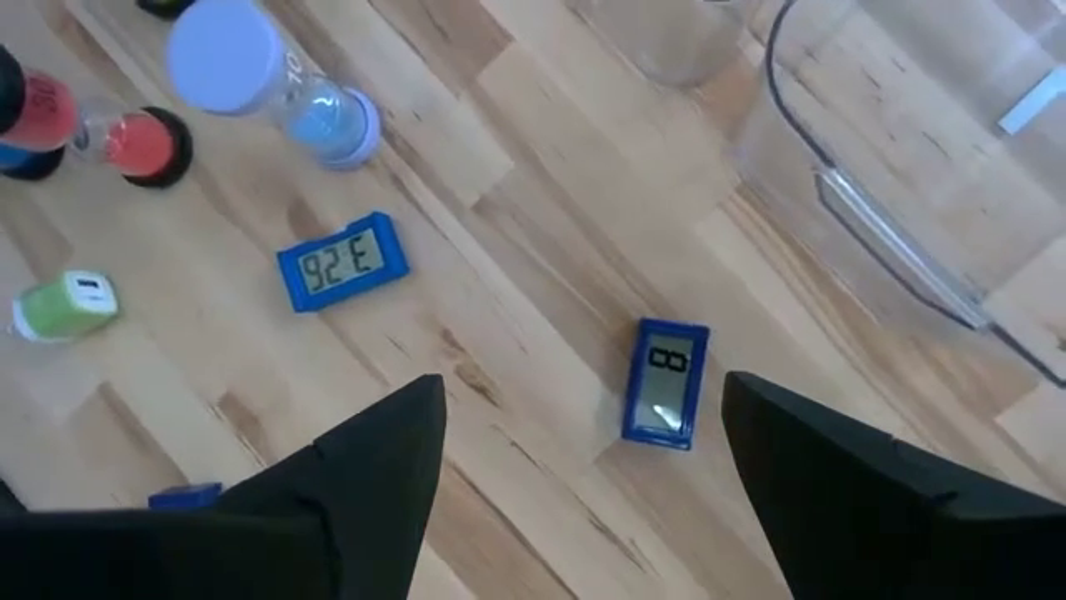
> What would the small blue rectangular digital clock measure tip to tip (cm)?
Roughly 6.1 centimeters.
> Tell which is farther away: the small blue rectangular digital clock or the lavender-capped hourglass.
The small blue rectangular digital clock.
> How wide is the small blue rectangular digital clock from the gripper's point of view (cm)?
Roughly 3.5 centimeters.
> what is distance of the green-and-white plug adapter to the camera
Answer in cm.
Roughly 28.9 centimeters.
